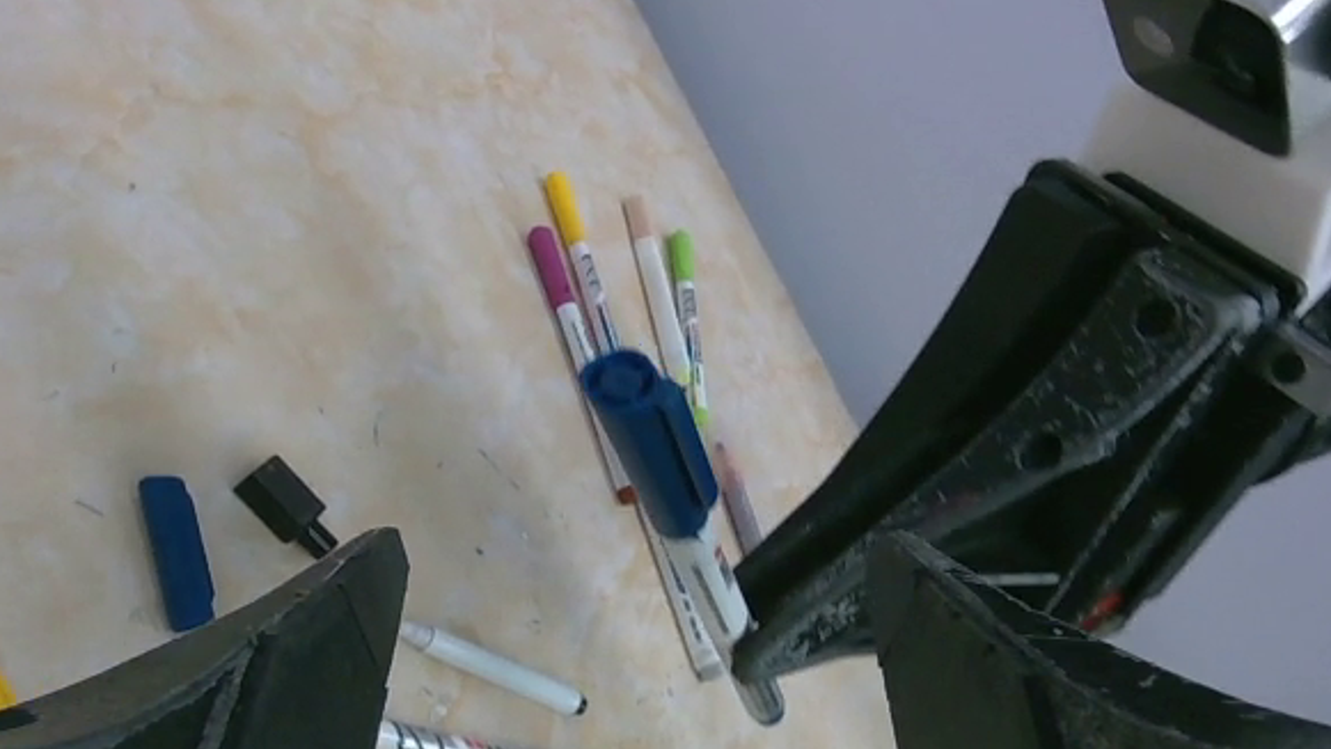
Prompt: Please tell me the depth of the blue pen cap at (x=644, y=413) as seen from the camera. Measure in inches. Tell me briefly.
Response: Looking through the camera, the blue pen cap at (x=644, y=413) is about 5.4in away.

Prompt: I'm about to grab the blue pen cap at (x=644, y=413). How wide is it, in inches? Tell me briefly.
Response: Edge to edge, the blue pen cap at (x=644, y=413) spans 0.5in.

